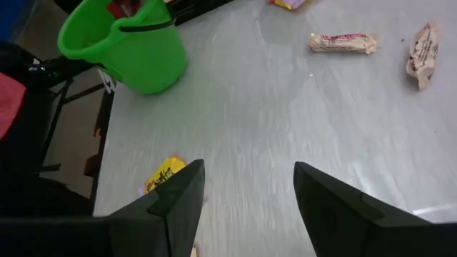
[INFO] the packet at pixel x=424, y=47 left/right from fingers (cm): right: 20.1
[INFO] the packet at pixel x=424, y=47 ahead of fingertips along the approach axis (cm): 17.0
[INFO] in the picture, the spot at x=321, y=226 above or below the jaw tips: below
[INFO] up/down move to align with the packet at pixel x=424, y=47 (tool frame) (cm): up: 5.2
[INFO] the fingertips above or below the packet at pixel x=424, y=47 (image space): below
